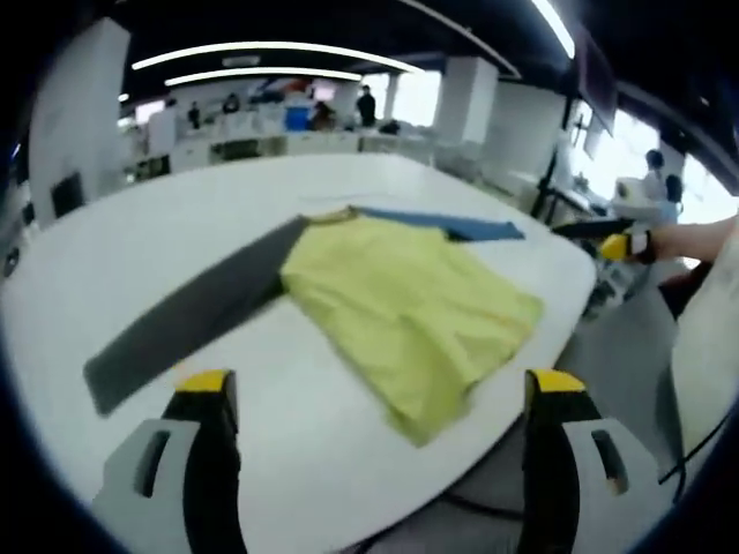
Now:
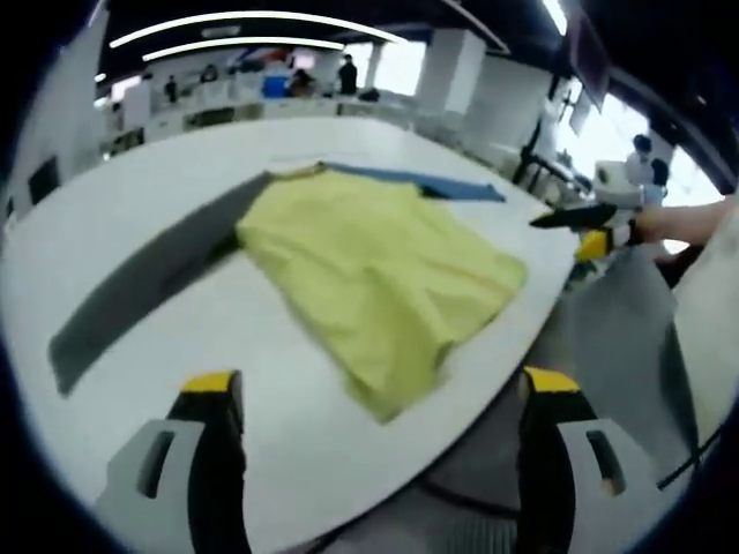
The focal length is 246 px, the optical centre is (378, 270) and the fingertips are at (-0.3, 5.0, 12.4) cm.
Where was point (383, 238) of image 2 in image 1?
[413, 284]
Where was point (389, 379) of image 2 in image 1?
[424, 409]
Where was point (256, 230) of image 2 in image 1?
[300, 277]
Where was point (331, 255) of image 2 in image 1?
[370, 303]
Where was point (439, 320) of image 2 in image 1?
[466, 360]
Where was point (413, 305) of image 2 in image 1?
[445, 348]
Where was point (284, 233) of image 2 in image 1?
[326, 281]
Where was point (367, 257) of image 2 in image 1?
[403, 306]
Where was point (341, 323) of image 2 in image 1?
[385, 366]
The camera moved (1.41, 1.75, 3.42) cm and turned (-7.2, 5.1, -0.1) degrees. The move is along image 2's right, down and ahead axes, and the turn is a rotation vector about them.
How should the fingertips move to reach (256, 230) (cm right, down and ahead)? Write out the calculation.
Same point in image 1: (300, 277)
Lens distortion: too large to triangulate
Estimated depth ≈ 24.4 cm
Right of the camera ≈ -13.4 cm
Down from the camera ≈ -4.4 cm
From the fingertips = (right, down, depth) − fingertips = (-13.4, -4.4, 24.4) − (-0.3, 5.0, 12.4) = (-13.1, -9.4, 12.0) cm
Would closing now pinch that exact spot? no
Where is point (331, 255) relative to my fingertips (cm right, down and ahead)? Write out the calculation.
Same point in image 1: (370, 303)
Lens distortion: small
Corrected for the turn = (370, 303) rotated by (7.2, -5.1, 0.1) degrees = (348, 272)
Disparity in x = 348 − 331 = 17 px
Pixels from centre = 348 − 378 = -30 px
Depth = (focal length × move right − pixels from centre × move ahead) ÷ disparity = (246 × 1.41 − (-30) × 3.42) ÷ 17 = (346.86 − (-102.6)) ÷ 17 = 449.46 ÷ 17 = 26.4 cm
Right of the camera = (x − centre x) × depth ÷ focal length = (331 − 378) × 26.4 ÷ 246 = -5.0 cm
Down from the camera = (y − centre y) × depth ÷ focal length = (255 − 270) × 26.4 ÷ 246 = -1.6 cm
From the fingertips = (right, down, depth) − fingertips = (-5.0, -1.6, 26.4) − (-0.3, 5.0, 12.4) = (-4.7, -6.6, 14.0) cm
Would closing now pinch that exact spot? no
